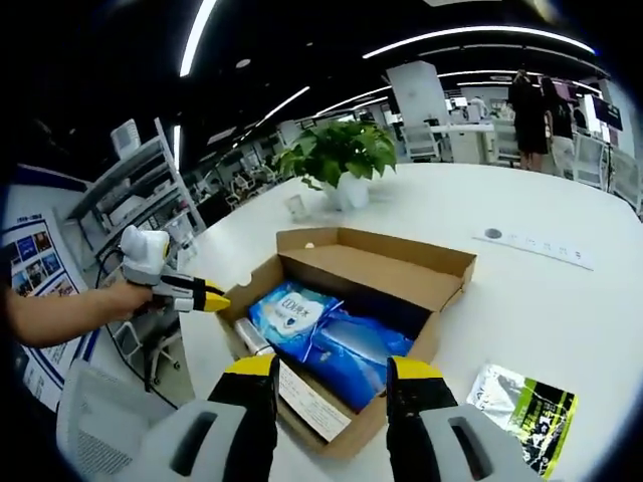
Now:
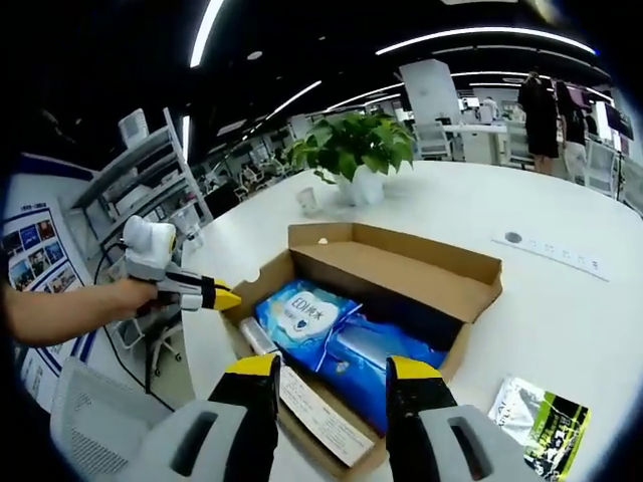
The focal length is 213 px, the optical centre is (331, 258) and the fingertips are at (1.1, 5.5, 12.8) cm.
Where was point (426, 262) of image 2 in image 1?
[404, 260]
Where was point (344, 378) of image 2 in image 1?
[326, 365]
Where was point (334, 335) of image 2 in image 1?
[318, 329]
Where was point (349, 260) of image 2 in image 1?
[333, 262]
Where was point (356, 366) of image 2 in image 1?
[337, 354]
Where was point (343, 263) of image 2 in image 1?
[327, 265]
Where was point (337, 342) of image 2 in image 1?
[321, 335]
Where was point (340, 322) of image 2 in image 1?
[324, 317]
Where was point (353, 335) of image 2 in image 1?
[335, 329]
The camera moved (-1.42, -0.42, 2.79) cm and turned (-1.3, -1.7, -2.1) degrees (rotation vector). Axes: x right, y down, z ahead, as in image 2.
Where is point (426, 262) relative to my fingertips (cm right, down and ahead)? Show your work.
Same point in image 1: (404, 260)
Lens distortion: too large to triangulate
Depth by eye ~ 32.1 cm
Right of the camera ~ 15.3 cm
Down from the camera ~ 0.7 cm
Offset = (right, down, depth) - fingertips = (15.3, 0.7, 32.1) - (1.1, 5.5, 12.8) = (14.2, -4.8, 19.3) cm
Is that point where the fingertips would close? no
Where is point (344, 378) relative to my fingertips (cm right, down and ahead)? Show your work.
Same point in image 1: (326, 365)
Lens distortion: too large to triangulate
Depth by eye ~ 17.5 cm
Right of the camera ~ 1.1 cm
Down from the camera ~ 11.1 cm
Offset = (right, down, depth) - fingertips = (1.1, 11.1, 17.5) - (1.1, 5.5, 12.8) = (0.0, 5.6, 4.7) cm
Is that point where the fingertips would close? no
